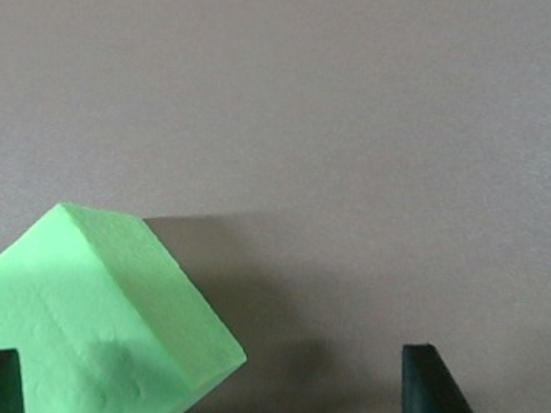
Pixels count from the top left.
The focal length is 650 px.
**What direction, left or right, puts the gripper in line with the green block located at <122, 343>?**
left

